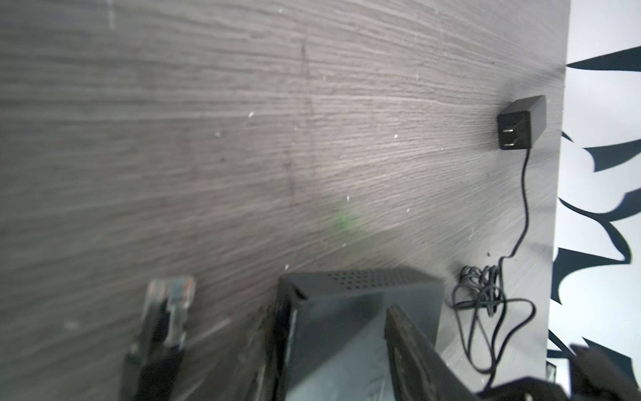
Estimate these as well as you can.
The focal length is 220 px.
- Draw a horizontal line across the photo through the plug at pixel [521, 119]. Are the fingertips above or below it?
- The fingertips appear below the plug at pixel [521, 119] in the photo.
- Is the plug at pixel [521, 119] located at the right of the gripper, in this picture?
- yes
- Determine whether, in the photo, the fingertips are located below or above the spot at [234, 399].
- In the photo, the fingertips are above the spot at [234, 399].
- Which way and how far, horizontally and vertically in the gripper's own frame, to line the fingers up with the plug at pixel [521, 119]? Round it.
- It's 19 centimetres right and 5 centimetres up in the gripper's frame.
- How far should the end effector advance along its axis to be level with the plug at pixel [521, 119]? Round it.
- That'd be 16 centimetres.
